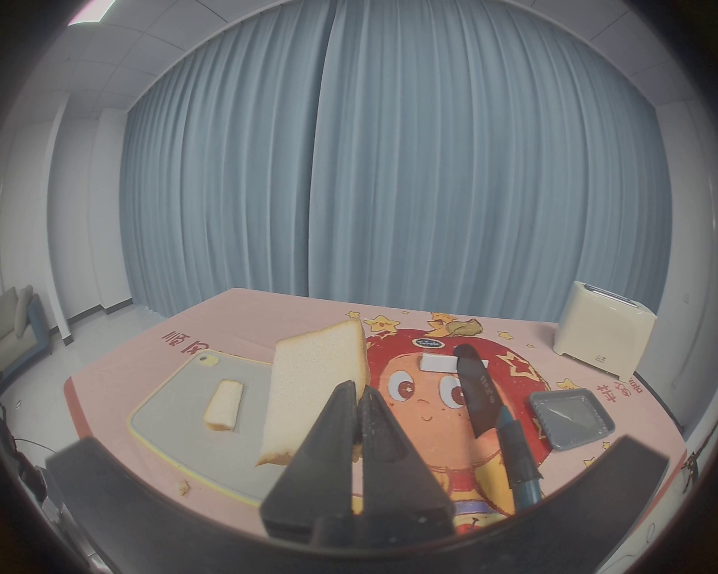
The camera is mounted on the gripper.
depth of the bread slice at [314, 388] About 9.0 centimeters.
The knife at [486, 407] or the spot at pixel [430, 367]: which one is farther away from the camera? The spot at pixel [430, 367].
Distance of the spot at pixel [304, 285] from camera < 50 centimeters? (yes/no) No.
